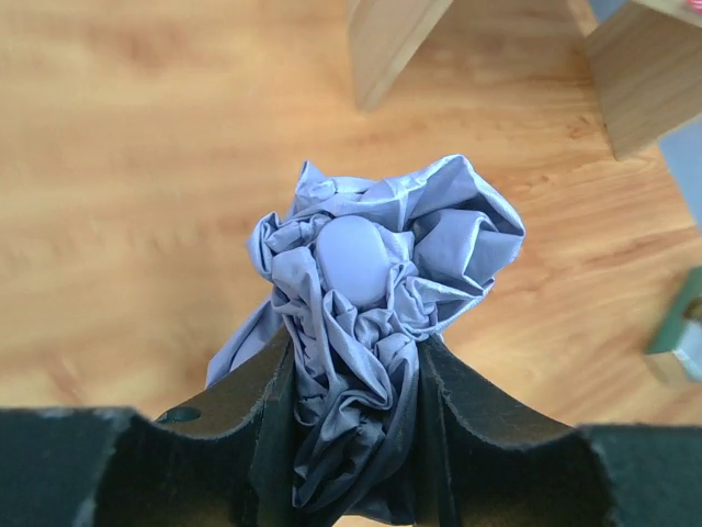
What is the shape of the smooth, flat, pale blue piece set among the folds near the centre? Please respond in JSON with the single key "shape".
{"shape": "rounded"}
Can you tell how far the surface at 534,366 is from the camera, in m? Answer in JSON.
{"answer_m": 0.469}
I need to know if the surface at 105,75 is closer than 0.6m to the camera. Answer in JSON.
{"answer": true}
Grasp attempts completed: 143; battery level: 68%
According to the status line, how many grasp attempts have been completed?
A total of 143 grasp attempts have been completed.
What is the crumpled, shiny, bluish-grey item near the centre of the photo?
A bunched-up piece of fabric
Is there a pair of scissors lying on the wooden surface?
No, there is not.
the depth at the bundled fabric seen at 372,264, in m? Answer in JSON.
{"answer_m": 0.104}
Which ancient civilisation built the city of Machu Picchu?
The Inca civilisation
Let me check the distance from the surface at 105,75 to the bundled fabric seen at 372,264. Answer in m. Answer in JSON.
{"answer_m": 0.385}
